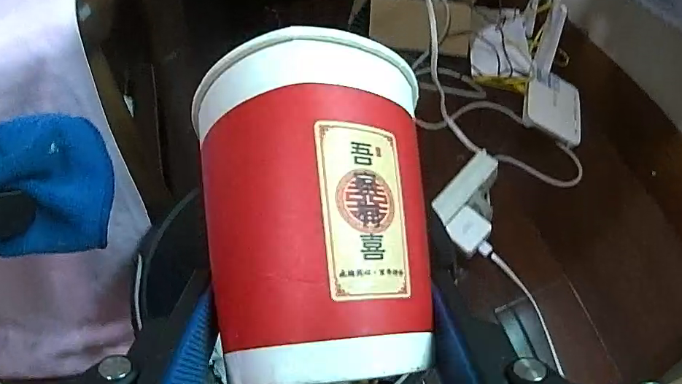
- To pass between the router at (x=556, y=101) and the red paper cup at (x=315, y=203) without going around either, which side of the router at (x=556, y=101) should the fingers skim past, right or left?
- left
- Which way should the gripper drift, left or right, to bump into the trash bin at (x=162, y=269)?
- left
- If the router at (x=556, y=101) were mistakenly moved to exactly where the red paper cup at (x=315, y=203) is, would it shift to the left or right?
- left
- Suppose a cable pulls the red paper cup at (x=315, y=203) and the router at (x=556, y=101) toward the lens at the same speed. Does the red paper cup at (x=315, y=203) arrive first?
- yes
